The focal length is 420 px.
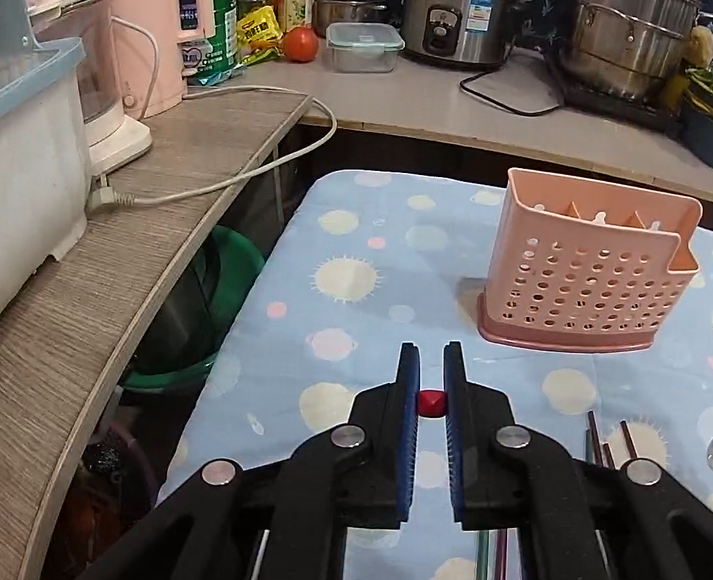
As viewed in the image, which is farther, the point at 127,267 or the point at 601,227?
the point at 127,267

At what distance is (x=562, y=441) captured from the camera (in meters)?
0.294

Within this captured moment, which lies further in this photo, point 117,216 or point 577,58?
point 577,58

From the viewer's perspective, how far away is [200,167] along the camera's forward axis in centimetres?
44.4

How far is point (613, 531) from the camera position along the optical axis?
59 mm

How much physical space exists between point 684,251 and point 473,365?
22.3 cm

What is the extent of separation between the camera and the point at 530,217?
271mm

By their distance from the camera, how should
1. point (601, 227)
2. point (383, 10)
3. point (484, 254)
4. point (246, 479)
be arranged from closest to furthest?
point (246, 479) → point (601, 227) → point (484, 254) → point (383, 10)

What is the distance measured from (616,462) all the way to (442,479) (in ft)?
0.471

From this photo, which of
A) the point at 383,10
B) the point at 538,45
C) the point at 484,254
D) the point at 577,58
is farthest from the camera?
the point at 538,45

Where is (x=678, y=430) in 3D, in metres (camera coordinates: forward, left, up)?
(0.281, -0.277, -0.137)

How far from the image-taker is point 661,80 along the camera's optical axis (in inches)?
23.67

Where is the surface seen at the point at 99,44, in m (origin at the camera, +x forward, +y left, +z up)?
(0.409, 0.356, 0.299)

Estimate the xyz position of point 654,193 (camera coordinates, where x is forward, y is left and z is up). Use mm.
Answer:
(289, -253, 78)

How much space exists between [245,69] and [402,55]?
1.161 ft

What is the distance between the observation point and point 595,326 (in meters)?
0.330

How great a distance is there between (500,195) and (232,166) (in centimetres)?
34.6

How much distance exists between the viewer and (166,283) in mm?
333

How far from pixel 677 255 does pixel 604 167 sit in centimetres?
30.5

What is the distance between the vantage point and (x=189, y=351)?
2.022 feet

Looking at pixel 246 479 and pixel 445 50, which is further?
pixel 445 50

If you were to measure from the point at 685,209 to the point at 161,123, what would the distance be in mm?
649

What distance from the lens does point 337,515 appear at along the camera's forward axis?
0.219 feet
